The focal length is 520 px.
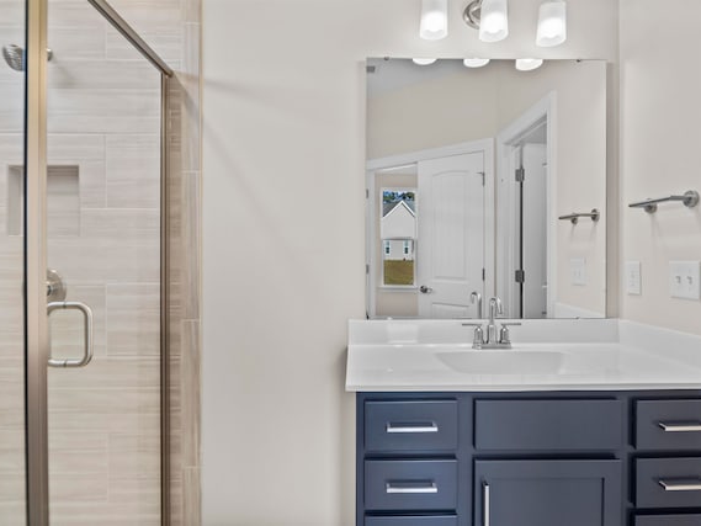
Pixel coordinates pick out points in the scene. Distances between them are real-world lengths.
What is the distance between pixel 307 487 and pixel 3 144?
1483mm

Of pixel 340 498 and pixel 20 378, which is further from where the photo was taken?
pixel 340 498

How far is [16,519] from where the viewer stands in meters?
1.15

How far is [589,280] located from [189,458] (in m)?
1.65

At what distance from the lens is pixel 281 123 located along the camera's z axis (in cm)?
194

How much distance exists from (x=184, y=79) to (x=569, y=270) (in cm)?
161

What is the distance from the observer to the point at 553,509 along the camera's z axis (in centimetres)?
137

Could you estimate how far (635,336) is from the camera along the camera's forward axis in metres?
1.88

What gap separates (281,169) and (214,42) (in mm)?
528

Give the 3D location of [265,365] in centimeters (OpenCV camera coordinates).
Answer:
(-32, 38, 195)

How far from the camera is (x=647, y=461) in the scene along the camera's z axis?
4.54 feet

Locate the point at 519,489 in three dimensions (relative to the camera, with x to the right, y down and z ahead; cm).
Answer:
(45, 61, 137)

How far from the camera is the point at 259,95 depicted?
1.93 metres

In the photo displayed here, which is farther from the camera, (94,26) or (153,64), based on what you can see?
(153,64)

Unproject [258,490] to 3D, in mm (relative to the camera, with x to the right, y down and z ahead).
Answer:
(-343, 849, 1942)

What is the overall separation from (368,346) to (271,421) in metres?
0.46

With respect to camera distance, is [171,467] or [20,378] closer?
[20,378]

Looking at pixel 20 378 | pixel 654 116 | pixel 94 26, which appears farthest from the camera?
pixel 654 116

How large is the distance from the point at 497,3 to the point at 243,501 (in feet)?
6.72

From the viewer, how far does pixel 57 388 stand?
1306mm

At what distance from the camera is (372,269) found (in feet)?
6.39

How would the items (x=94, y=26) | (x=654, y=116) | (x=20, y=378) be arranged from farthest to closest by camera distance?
(x=654, y=116), (x=94, y=26), (x=20, y=378)

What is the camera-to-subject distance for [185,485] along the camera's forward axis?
1.95 metres
